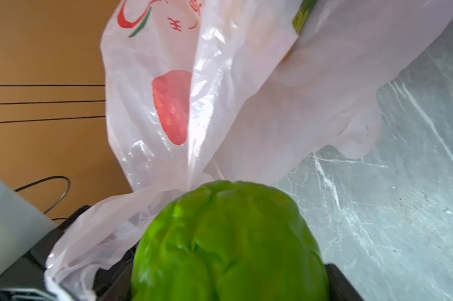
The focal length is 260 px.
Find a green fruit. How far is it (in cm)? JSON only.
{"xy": [231, 278], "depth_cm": 6.5}
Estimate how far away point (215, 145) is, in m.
0.16
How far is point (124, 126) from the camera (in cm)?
22.2
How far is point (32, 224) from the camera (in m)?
0.20
